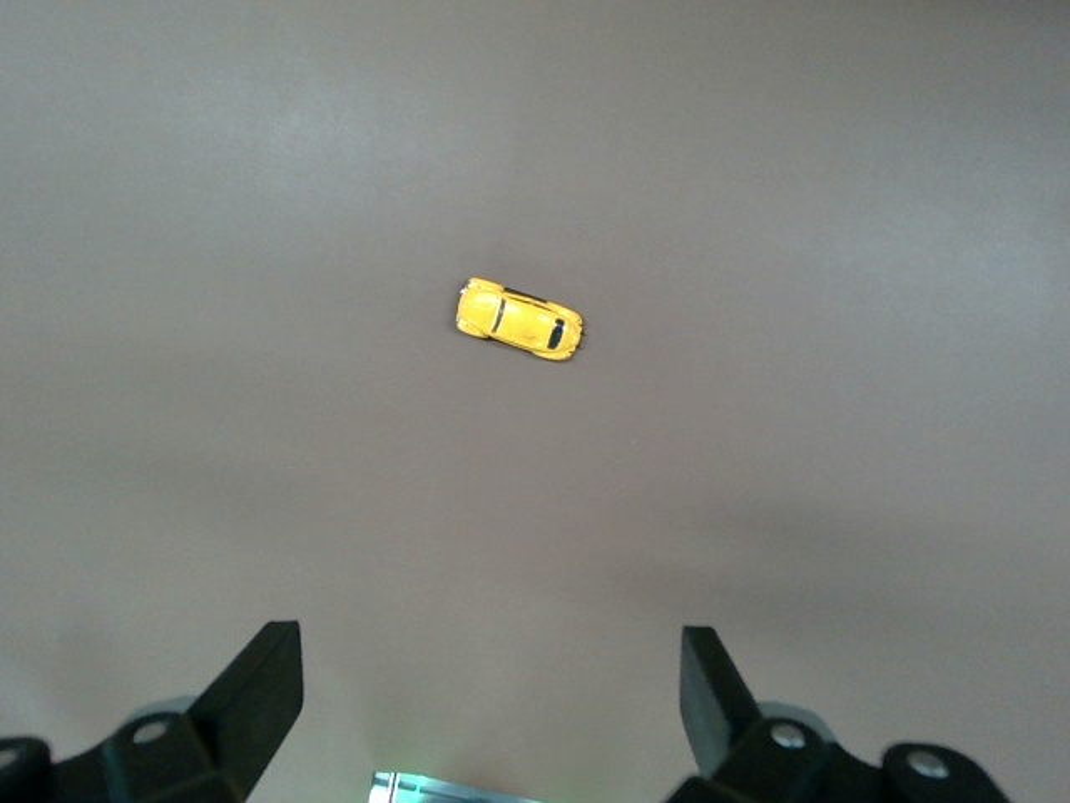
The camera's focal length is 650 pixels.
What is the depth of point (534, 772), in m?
0.644
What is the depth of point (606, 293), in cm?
55.9
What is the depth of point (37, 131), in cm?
55.7
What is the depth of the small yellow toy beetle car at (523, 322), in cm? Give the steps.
Actual span: about 11.0 cm
Opposite edges: (458, 301), (581, 342)
Apparent span = sqrt((581 - 458)^2 + (342 - 301)^2) = 130 px
Depth = focal length * actual span / apparent span = 650 * 11.0 / 130 = 55.0 cm
